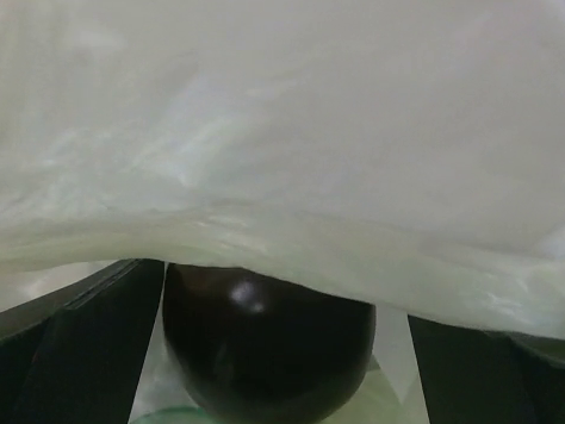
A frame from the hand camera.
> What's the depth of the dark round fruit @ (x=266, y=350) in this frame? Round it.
12 centimetres
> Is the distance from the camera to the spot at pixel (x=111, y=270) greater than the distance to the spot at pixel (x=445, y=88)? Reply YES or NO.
NO
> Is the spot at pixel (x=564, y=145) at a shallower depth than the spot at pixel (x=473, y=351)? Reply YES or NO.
NO
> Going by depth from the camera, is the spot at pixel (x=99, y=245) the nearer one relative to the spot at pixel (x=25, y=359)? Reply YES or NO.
NO
